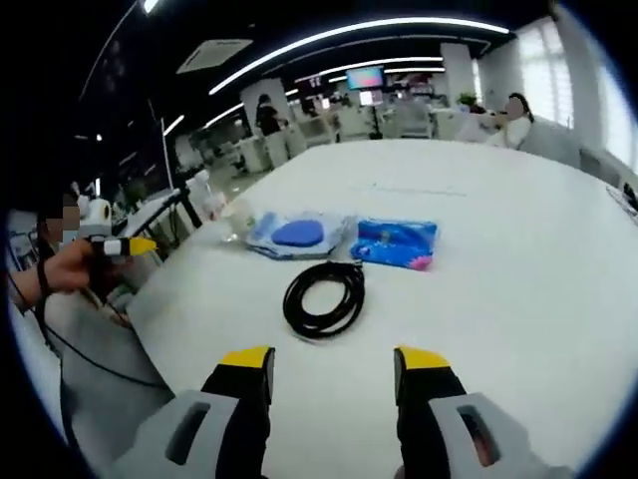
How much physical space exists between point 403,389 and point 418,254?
0.248m

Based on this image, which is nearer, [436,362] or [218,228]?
[436,362]

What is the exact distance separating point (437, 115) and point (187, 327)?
10.837ft

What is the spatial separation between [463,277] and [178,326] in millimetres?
461

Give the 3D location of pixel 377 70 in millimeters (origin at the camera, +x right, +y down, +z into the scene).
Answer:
(747, -2710, 2293)

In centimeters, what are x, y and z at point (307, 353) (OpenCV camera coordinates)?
(-2.4, 12.0, 22.1)

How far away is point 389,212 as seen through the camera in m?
0.408

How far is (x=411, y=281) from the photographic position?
0.871ft

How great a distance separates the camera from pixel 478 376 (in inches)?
5.69

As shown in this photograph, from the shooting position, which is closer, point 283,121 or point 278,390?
point 278,390

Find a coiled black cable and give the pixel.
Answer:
[325,296]

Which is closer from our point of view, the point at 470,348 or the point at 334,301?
the point at 470,348

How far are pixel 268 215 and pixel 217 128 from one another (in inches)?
204.33

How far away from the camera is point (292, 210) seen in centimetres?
51.0

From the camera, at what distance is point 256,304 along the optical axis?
0.296 metres

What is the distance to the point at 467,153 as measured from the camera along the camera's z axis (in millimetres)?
624

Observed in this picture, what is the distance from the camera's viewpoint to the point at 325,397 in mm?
176

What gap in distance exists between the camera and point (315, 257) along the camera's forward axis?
1.142ft
